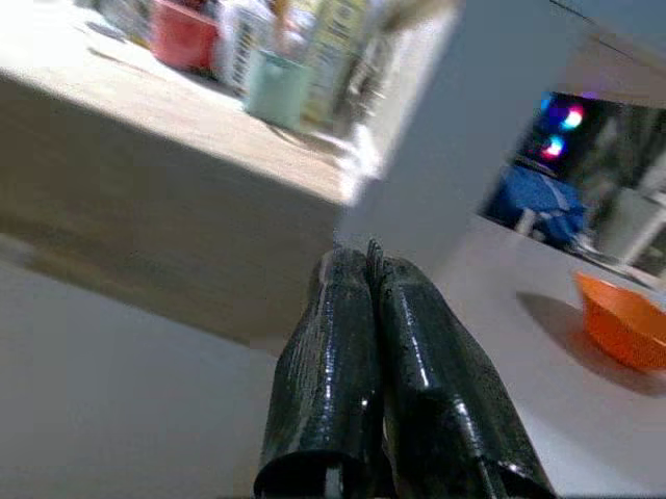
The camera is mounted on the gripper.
- Give me the depth of pixel (341, 291).
a: 130 millimetres
b: 73 millimetres
- b
- Range to pixel (464, 365)?
a: 44 millimetres
b: 31 millimetres
c: 62 millimetres
d: 22 millimetres
- c
- Is the distance from the camera to pixel (273, 67) smaller than the distance from the camera to pixel (360, 278)?
a: No
b: Yes
- a
- Find the depth of pixel (408, 355).
a: 63 millimetres
b: 44 millimetres
c: 128 millimetres
d: 90 millimetres
- a
- So how far away from us is pixel (458, 330) in this picture?
a: 121 millimetres
b: 68 millimetres
- b
- How far back from the lens is pixel (469, 370)?
a: 62 millimetres
b: 43 millimetres
c: 128 millimetres
d: 89 millimetres
- a
